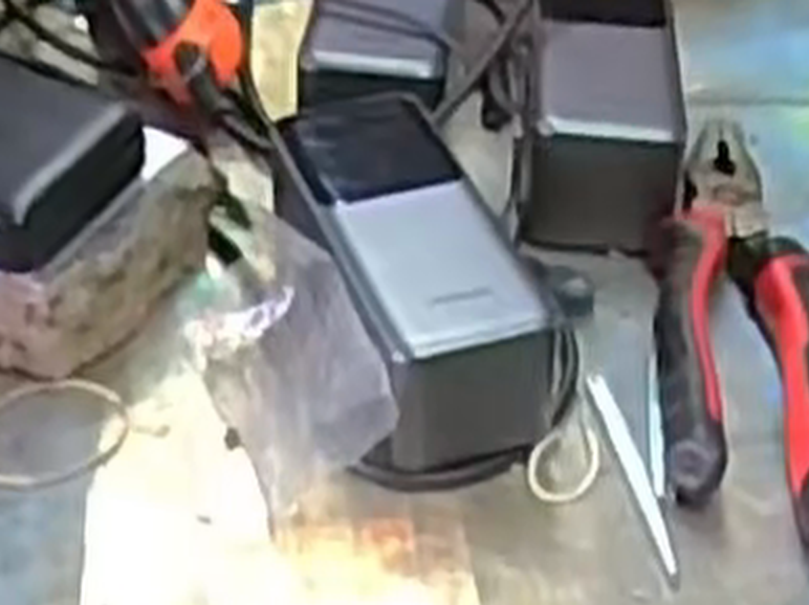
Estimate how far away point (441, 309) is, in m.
0.513
